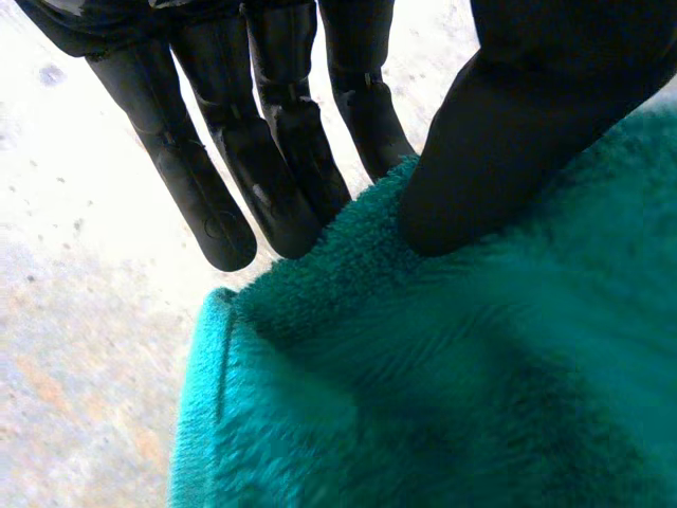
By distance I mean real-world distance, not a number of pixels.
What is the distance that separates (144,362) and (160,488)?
0.170m

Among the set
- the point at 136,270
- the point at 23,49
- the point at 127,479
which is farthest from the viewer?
the point at 23,49

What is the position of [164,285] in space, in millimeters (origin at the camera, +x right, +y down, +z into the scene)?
(-272, 43, 644)

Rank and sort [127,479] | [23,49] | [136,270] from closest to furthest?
[127,479]
[136,270]
[23,49]

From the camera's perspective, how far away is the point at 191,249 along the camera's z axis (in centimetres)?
67.0

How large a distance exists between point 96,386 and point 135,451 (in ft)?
0.349

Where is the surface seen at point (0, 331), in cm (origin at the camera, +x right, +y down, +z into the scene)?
(-48.4, 10.6, 58.7)

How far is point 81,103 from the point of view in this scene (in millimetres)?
734

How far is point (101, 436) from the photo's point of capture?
1.841 ft

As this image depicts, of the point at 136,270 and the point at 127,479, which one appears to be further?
the point at 136,270

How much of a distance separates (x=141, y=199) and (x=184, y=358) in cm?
27.6

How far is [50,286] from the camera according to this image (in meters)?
0.618

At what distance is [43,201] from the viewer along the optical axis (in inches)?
26.03

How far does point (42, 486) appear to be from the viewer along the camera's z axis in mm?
533

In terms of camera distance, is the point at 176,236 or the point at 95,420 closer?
the point at 95,420

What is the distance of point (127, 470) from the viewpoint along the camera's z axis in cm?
55.2

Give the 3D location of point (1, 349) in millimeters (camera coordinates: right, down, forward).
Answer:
(-476, 130, 579)

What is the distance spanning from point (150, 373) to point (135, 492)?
0.504 ft

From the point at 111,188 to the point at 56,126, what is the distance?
15.9cm

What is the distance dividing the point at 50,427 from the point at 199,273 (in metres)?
0.284

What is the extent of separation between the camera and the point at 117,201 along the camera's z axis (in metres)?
0.680

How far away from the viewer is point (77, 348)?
1.949 ft

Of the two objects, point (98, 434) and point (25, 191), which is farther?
point (25, 191)
